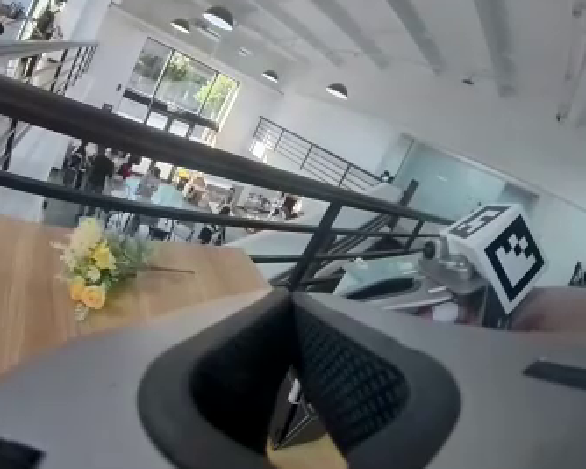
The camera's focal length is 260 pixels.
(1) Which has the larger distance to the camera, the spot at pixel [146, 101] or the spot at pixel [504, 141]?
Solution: the spot at pixel [146, 101]
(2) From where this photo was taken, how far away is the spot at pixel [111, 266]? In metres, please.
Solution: roughly 0.47m
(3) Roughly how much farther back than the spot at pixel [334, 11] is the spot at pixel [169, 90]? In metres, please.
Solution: roughly 1.74m
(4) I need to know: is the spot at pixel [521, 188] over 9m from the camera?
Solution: no
